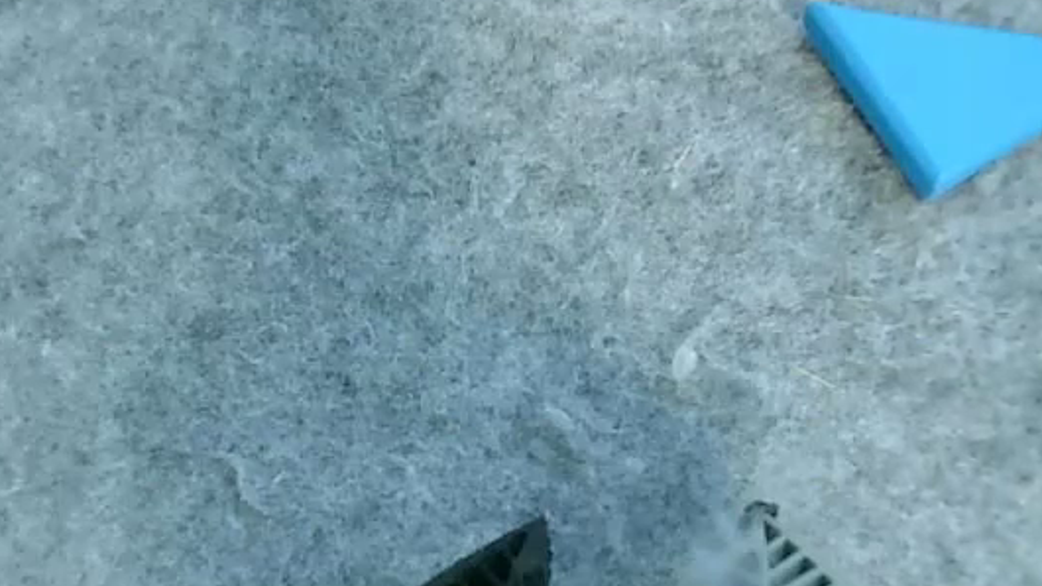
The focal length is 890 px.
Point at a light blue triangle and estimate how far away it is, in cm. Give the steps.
Position in the image: (956, 77)
Edge pixels: (950, 189), (975, 26)
Apparent span = √((975 − 950)² + (189 − 26)²) = 165 px
Actual span ≈ 2.4 cm
Depth = focal length × actual span ÷ apparent span = 890 × 2.4 ÷ 165 = 12.9 cm
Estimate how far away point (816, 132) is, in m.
0.138
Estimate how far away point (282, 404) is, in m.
0.144
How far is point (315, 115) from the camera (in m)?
0.149
